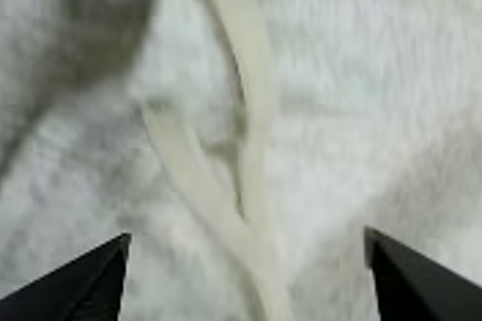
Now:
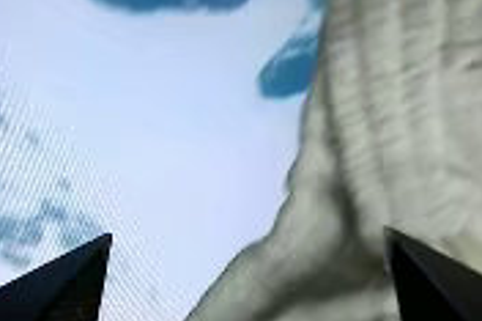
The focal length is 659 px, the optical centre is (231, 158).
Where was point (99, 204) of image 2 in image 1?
out of view
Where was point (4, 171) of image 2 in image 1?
out of view
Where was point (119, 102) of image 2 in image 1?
out of view
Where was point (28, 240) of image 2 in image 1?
out of view
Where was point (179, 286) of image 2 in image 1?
out of view
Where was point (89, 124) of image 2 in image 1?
out of view
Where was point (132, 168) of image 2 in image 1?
out of view
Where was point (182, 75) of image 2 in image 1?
out of view
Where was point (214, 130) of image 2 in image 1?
out of view
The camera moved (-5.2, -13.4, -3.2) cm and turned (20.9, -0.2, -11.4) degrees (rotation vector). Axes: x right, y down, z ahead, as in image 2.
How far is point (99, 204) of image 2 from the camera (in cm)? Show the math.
Match in image 1: out of view, so can't triangulate
Estimated depth ≈ 29.2 cm
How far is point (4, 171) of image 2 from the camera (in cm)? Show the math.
Match in image 1: out of view, so can't triangulate
Estimated depth ≈ 28.5 cm
